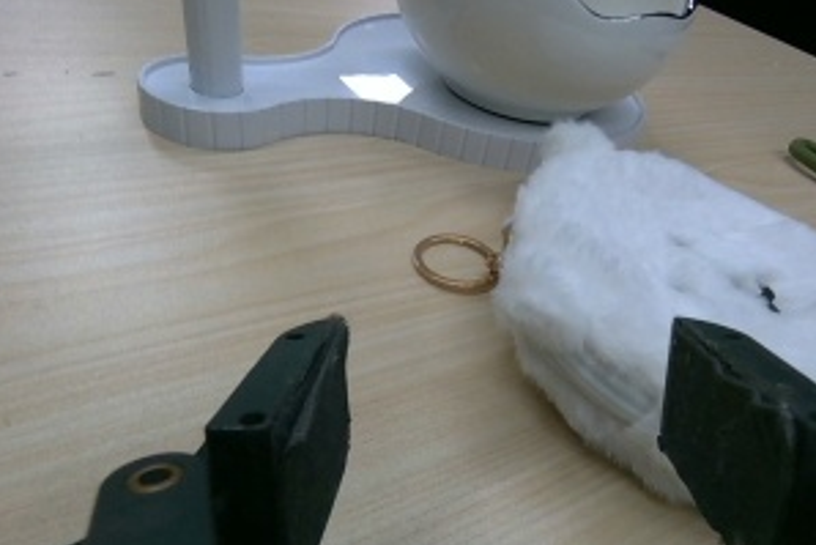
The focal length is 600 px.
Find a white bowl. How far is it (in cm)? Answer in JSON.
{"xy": [543, 53], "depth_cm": 22.9}
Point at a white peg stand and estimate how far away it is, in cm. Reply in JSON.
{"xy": [228, 102], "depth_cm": 22.9}
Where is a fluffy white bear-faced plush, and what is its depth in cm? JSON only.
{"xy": [642, 247], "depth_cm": 17.2}
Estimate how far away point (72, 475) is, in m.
0.12
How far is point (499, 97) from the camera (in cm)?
25.5
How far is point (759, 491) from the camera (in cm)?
7.4
